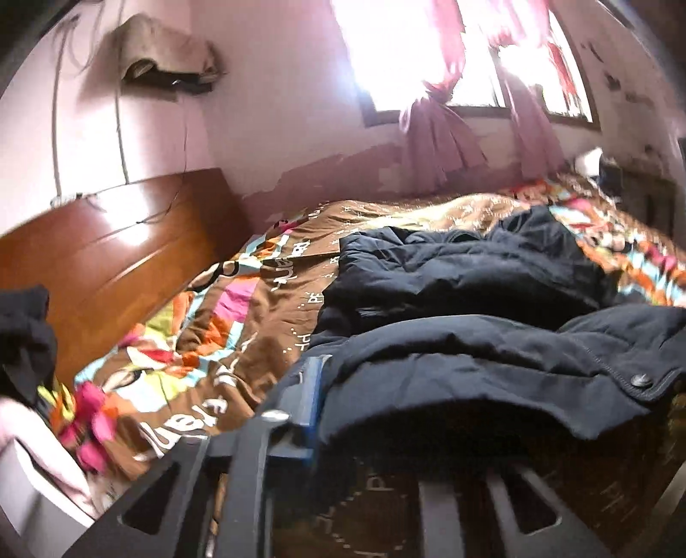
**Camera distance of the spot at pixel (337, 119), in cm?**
Maybe 124.4 cm.

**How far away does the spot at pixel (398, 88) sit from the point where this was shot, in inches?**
It's about 43.8 in away.

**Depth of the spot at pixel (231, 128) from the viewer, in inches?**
I'd say 51.5 in.

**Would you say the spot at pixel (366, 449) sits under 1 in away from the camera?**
no

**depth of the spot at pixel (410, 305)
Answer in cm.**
That's 32.7 cm.

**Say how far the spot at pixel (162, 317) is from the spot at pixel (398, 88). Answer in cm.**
Straight line: 157.5 cm.

